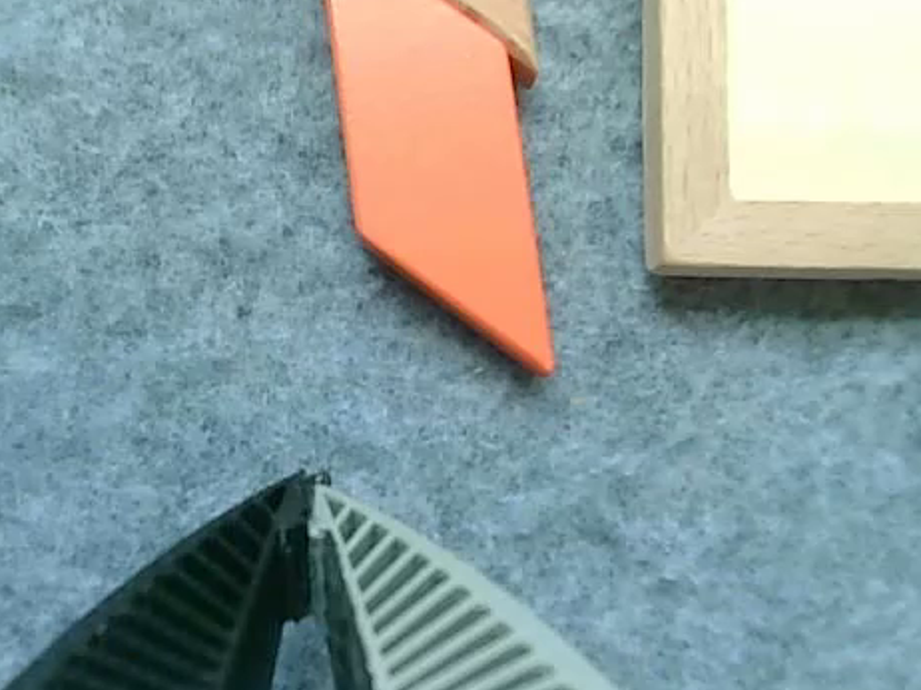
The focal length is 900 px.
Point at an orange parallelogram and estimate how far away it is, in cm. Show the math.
Pixel: (435, 162)
Edges: (347, 157), (518, 131)
Apparent span = sqrt((518 - 347)**2 + (157 - 131)**2) = 173 px
True span ~ 2.5 cm
Distance = focal length * true span / apparent span = 900 * 2.5 / 173 = 13.0 cm
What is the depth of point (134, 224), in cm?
13.7
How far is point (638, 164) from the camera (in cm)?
13.8
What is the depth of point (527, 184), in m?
0.128
